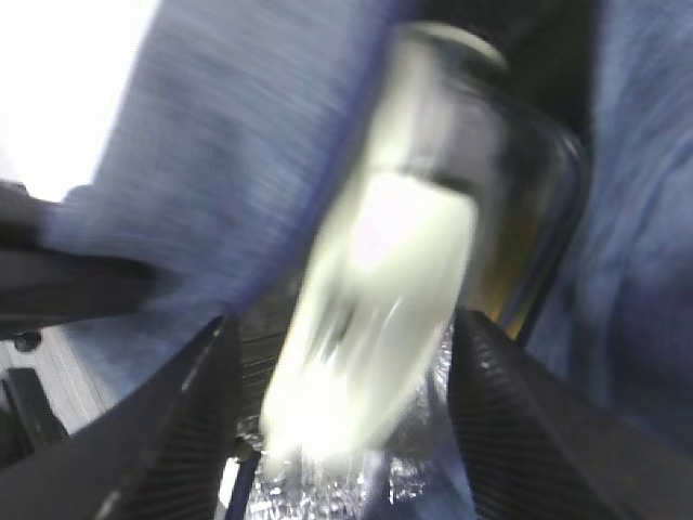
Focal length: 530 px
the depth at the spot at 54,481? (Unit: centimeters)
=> Approximately 6.3cm
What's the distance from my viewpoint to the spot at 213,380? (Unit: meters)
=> Approximately 0.097m
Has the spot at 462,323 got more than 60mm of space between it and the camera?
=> Yep
